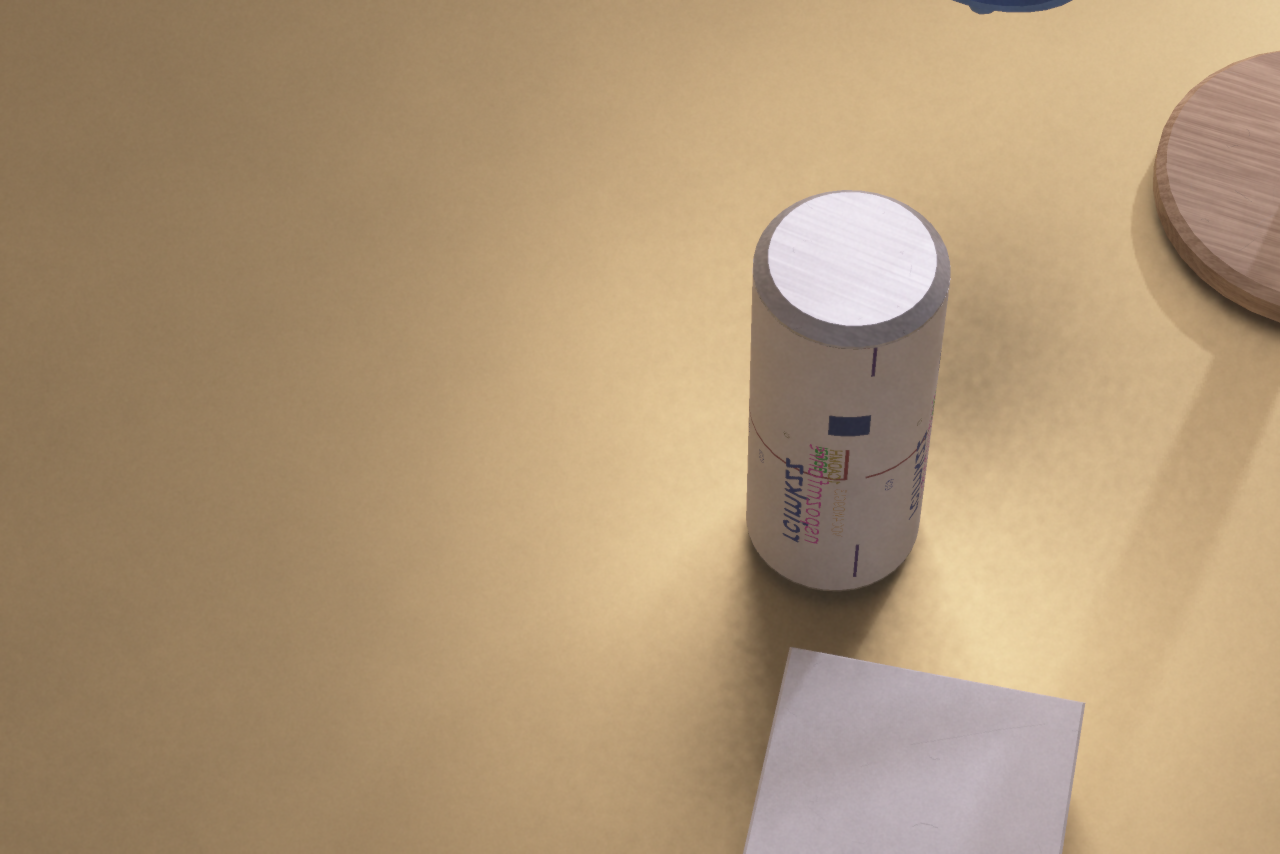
Tell me the width of the can in the real world.
(A) 5.1 cm (B) 10.0 cm
(A) 5.1 cm
